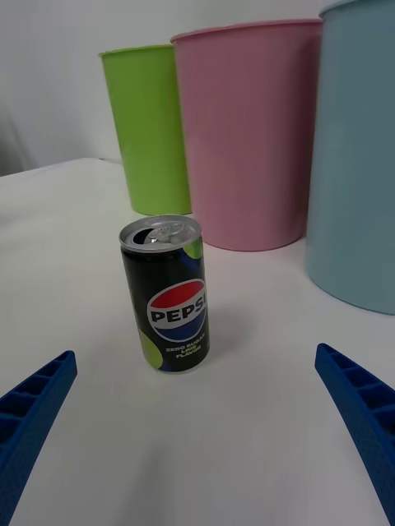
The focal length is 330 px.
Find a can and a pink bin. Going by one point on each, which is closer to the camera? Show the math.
Can: pixel (164, 267), depth: about 18.8 cm
Pink bin: pixel (248, 112), depth: about 30.1 cm
Compare the depths: 18.8 < 30.1
Answer: can
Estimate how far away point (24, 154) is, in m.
1.40
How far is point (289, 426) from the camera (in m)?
0.19
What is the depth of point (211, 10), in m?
0.45
